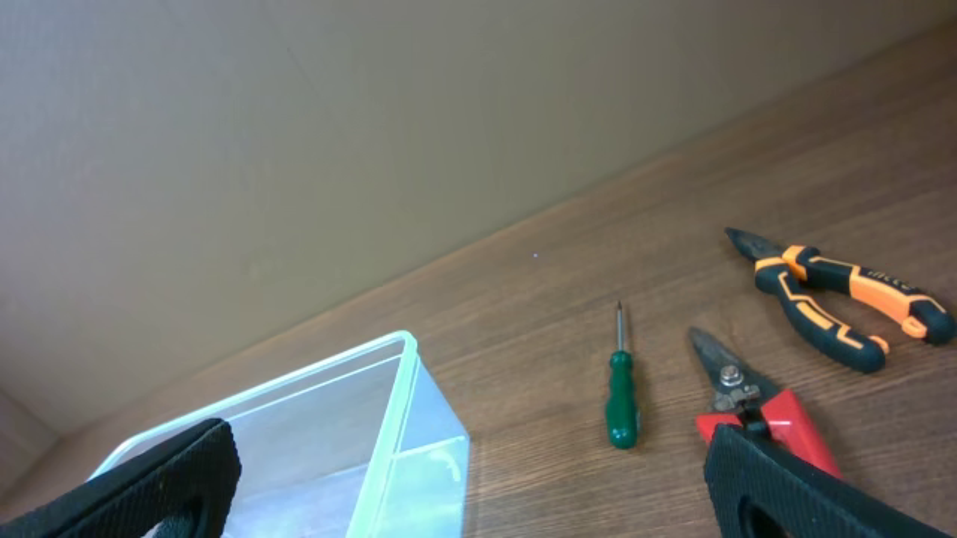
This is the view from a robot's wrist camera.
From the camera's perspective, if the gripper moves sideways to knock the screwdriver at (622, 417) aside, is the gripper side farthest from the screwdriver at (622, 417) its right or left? left
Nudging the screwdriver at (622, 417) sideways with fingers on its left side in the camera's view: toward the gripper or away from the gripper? away from the gripper
